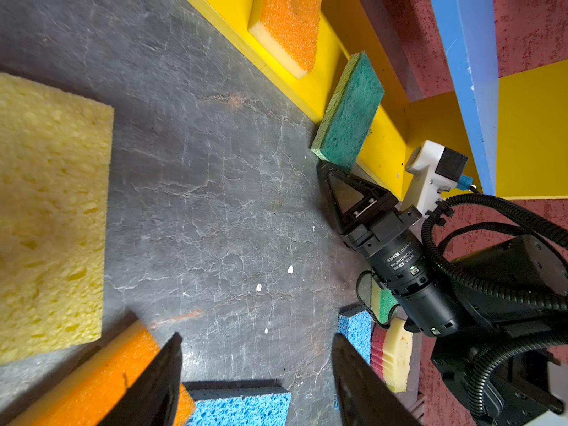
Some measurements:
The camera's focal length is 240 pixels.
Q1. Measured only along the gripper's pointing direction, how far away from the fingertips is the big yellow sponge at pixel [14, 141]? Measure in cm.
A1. 4.9

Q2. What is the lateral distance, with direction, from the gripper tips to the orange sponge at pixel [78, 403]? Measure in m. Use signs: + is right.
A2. -0.089

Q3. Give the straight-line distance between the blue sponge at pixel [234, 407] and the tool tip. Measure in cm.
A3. 14.2

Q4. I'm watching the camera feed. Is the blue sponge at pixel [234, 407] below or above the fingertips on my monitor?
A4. Below

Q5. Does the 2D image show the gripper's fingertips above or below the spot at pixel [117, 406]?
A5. Above

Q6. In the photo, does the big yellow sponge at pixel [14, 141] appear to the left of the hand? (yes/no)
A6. Yes

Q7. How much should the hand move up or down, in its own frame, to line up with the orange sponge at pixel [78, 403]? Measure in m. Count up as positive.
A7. -0.047

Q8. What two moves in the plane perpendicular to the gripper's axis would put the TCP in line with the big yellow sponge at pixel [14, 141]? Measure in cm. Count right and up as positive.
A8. -10.7, 6.6

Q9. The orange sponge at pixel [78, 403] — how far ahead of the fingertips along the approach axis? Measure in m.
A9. 0.007

